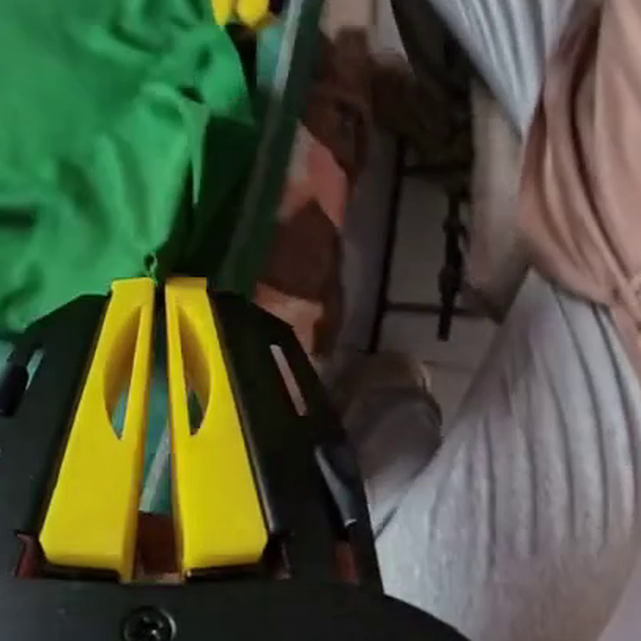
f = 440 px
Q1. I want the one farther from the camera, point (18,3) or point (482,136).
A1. point (482,136)

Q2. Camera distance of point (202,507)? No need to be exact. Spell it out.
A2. seven centimetres

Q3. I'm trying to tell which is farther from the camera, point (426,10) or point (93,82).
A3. point (426,10)

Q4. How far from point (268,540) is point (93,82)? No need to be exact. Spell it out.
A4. forty-one centimetres

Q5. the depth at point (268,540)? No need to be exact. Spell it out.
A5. seven centimetres

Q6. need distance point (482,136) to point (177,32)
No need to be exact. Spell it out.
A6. thirty-nine centimetres

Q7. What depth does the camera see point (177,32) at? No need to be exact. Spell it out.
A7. thirty-five centimetres

